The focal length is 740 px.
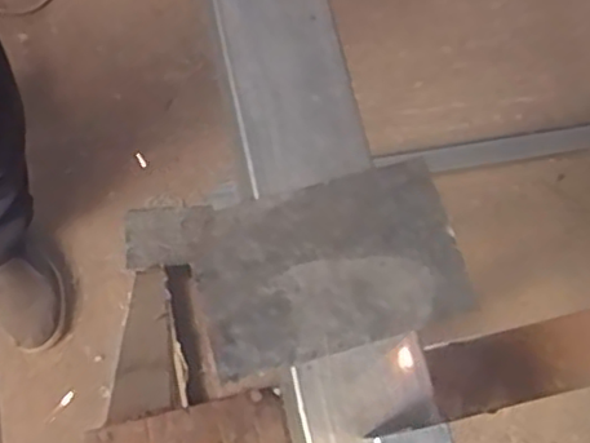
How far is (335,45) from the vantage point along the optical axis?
0.480 meters

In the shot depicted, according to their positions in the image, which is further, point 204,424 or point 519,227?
point 519,227

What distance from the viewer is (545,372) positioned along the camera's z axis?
0.520 m

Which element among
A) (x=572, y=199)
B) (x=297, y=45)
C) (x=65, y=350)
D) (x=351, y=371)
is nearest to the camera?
(x=351, y=371)

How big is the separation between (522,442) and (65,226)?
0.794 metres

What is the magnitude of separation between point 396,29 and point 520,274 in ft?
1.567

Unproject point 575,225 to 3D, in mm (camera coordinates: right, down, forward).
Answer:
(472, 5, 1267)

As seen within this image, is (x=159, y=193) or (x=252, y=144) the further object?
(x=159, y=193)

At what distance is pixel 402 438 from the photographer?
38.3cm

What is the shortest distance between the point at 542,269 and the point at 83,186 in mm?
778

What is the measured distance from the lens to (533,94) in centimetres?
136.9

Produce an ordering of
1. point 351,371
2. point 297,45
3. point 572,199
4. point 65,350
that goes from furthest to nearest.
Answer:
1. point 572,199
2. point 65,350
3. point 297,45
4. point 351,371

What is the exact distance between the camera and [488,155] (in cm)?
125.8

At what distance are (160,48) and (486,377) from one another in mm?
974

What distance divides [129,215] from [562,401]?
2.473 ft

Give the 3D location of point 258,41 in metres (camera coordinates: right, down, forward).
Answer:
(-0.024, -0.118, 0.476)

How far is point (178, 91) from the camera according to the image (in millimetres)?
1272

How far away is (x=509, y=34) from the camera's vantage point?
4.519ft

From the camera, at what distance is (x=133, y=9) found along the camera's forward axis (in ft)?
4.380

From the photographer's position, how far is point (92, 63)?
1292 mm

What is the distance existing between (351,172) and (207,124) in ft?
2.650

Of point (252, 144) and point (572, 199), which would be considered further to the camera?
point (572, 199)

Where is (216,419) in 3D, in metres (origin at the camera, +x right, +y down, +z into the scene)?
(-0.051, 0.127, 0.490)
